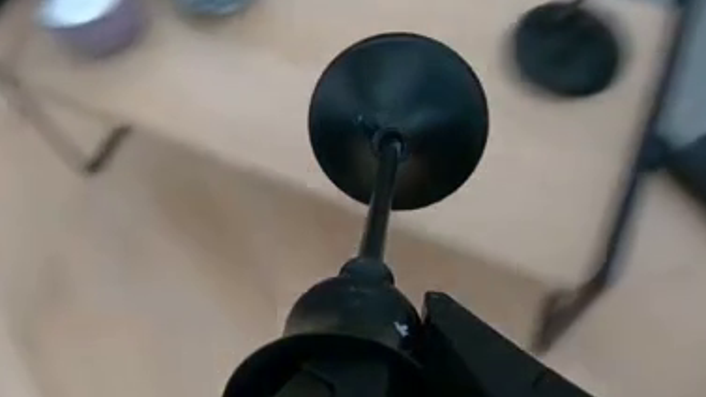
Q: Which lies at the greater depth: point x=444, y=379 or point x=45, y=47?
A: point x=45, y=47
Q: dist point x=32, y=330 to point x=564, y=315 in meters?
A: 0.420 meters
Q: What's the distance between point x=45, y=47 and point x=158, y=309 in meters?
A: 0.213 meters
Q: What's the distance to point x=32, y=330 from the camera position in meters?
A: 0.482 meters
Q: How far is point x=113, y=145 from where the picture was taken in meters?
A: 0.555 meters
